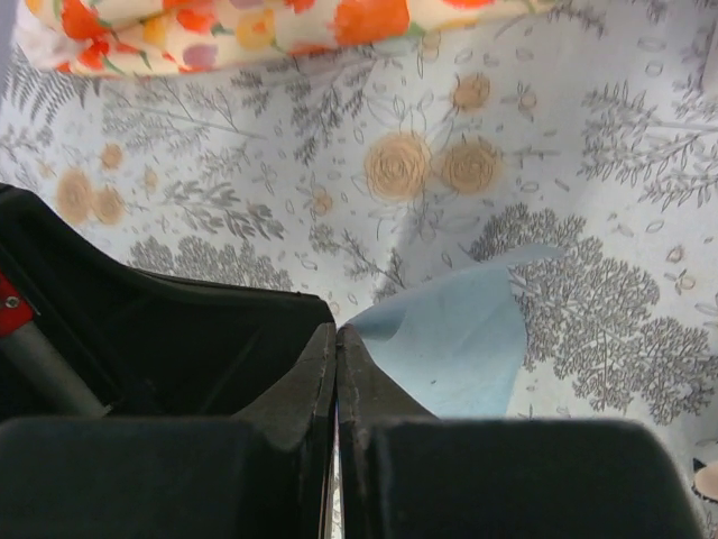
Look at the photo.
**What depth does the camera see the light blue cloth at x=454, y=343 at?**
Its depth is about 26.7 cm.

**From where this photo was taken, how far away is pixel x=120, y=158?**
Approximately 36.4 cm.

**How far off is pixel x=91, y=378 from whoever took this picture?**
I'd estimate 10.6 cm.

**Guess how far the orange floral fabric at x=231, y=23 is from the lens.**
I'd estimate 28.0 cm.

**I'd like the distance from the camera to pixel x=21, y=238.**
Somewhere near 10.0 cm.

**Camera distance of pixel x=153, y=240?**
35.7 cm, roughly.

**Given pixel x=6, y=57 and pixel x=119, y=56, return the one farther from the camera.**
I think pixel x=6, y=57.

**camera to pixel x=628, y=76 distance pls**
It's roughly 23.3 cm from the lens.

